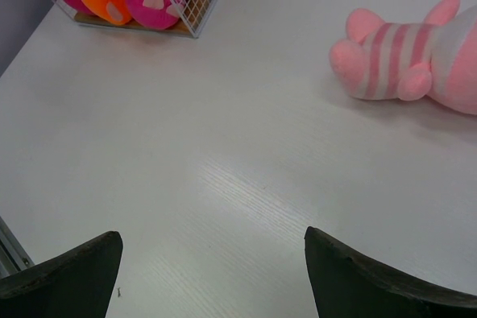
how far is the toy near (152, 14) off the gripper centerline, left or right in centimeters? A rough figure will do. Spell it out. Nine centimetres to the left.
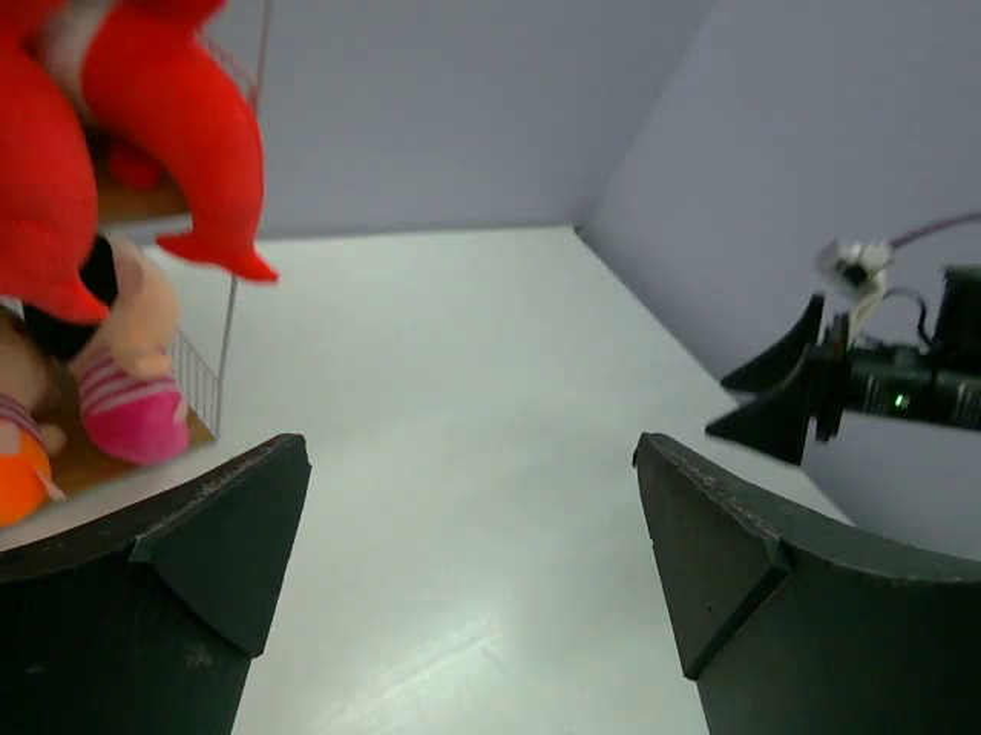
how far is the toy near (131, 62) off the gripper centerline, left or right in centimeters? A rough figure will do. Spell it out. Sixteen centimetres to the left.
